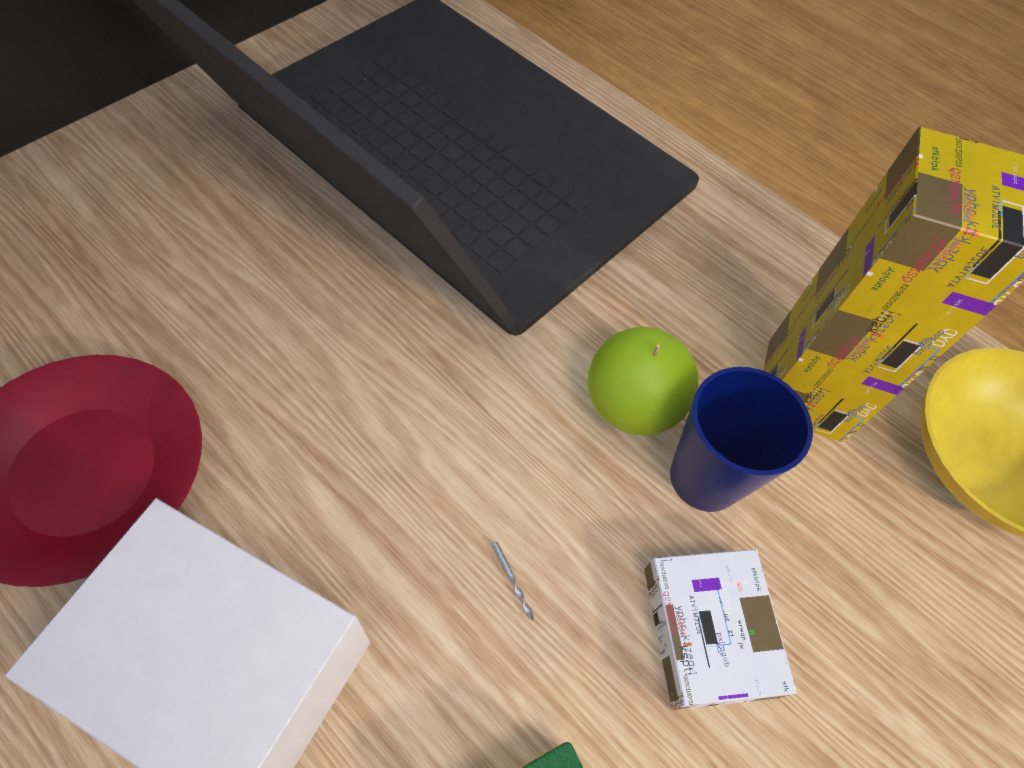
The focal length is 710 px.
Question: Tell me the distance between the camera and the cup located at (741, 433).
Answer: Roughly 19.1 inches.

Question: How far is the plate located at (87, 462) located from the surface at (665, 424)?
Answer: Roughly 15.2 inches.

Question: Is the plate located at (87, 462) nearer the camera than the box located at (904, 279) is? (Y/N)
Answer: N.

Question: Estimate the camera's range to the surface at (699, 261).
Answer: Roughly 23.7 inches.

